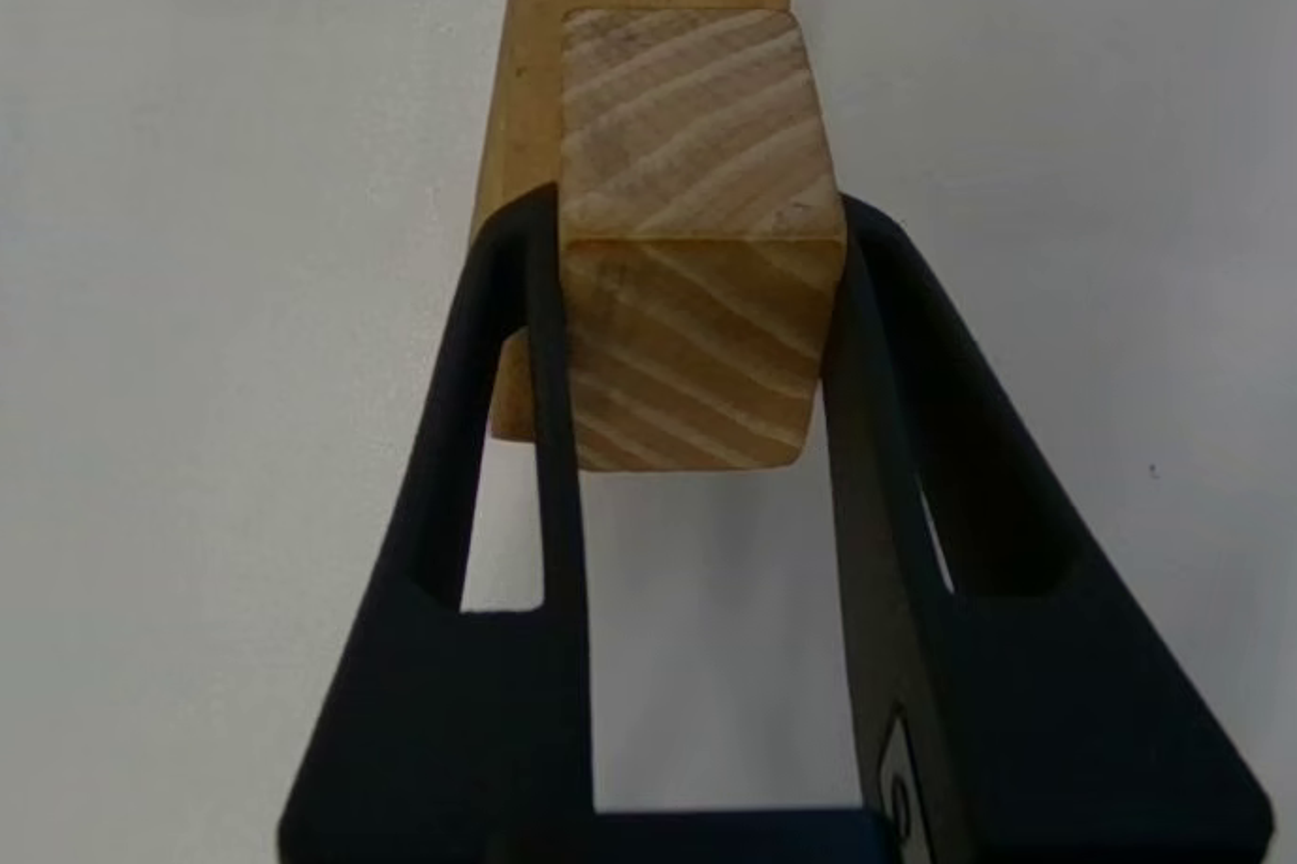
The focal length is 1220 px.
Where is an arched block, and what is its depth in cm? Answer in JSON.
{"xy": [703, 226], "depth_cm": 10.5}
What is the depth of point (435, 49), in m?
0.17
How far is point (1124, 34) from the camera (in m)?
0.16
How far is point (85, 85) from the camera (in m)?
0.17
